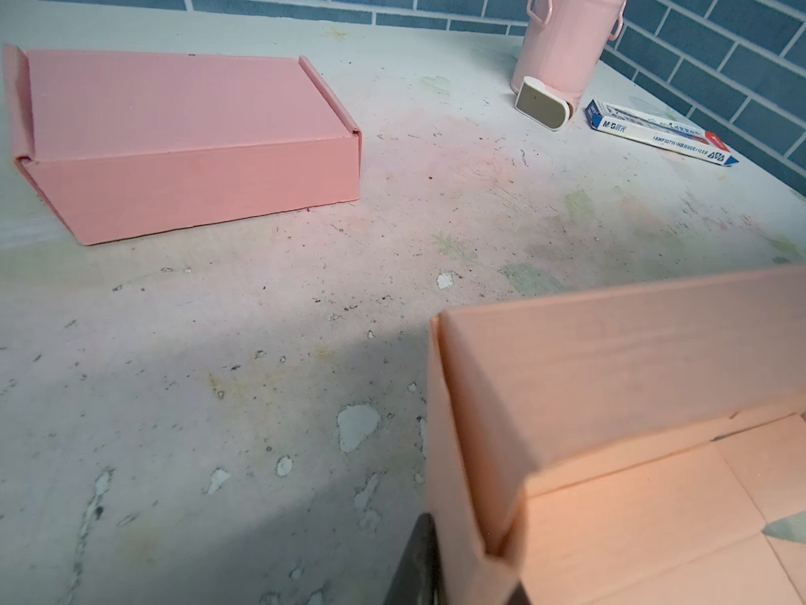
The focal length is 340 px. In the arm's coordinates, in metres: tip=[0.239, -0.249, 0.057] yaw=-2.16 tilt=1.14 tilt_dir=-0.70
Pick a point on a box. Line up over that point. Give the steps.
Box: at (154, 143)
Where the gripper would land: (416, 553)
Error right in the image ~ -0.147 m
Error up in the image ~ 0.155 m
Image right, in the arm's axes = (cos(yaw), sin(yaw)) = (cos(-2.16), sin(-2.16)) = (-0.556, -0.831)
Image up, in the arm's axes = (-sin(yaw), cos(yaw)) = (0.831, -0.556)
Move = error right * image right + error up * image up = -0.147 * (-0.556, -0.831) + 0.155 * (0.831, -0.556) = (0.211, 0.036) m
Target = tip + move = (0.239, -0.249) + (0.211, 0.036) = (0.450, -0.213) m
Distance to move = sqrt(0.211**2 + 0.036**2) = 0.214 m
Lined up before the move (within 0.02 m)? 0.214 >= 0.02, so no
